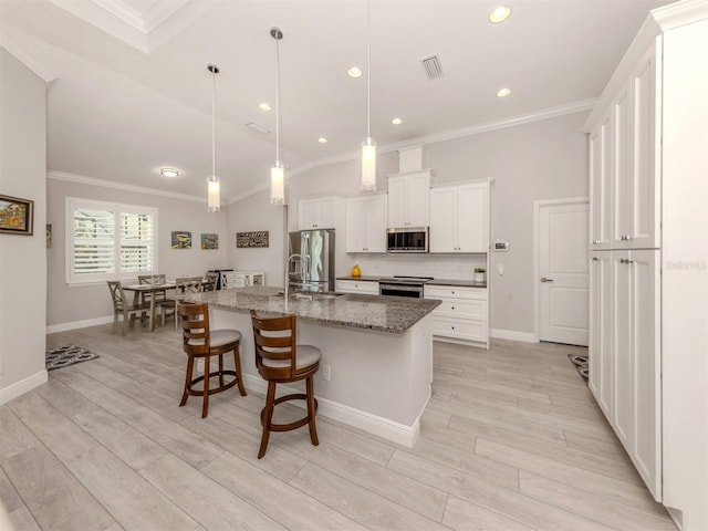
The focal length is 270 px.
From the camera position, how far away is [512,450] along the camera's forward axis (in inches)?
70.9

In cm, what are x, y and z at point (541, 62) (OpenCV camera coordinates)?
(199, -216, 284)

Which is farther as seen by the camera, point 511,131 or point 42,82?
point 511,131

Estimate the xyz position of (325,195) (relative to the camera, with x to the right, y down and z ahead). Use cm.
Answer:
(-55, -136, 518)

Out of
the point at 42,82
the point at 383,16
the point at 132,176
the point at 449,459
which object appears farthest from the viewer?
the point at 132,176

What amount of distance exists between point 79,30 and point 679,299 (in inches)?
194

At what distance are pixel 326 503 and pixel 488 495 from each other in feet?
2.89

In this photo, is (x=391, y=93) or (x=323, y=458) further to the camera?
(x=391, y=93)

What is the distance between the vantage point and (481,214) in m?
3.84

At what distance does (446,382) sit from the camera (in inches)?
109

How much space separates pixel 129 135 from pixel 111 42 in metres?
1.92

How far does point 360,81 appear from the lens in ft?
10.2

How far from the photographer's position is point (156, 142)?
446 centimetres

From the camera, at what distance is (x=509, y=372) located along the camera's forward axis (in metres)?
3.00

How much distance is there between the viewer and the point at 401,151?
15.1ft

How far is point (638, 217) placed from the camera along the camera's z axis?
5.02 feet

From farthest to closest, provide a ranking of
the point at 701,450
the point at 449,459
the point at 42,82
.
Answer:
the point at 42,82, the point at 449,459, the point at 701,450

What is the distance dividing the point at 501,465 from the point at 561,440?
1.91ft

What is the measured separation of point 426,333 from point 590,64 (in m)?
3.41

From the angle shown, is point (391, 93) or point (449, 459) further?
point (391, 93)

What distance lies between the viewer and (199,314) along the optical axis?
7.14 ft

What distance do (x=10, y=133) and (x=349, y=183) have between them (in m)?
4.29

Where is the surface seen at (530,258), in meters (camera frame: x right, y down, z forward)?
(2.62, -0.11, 3.97)
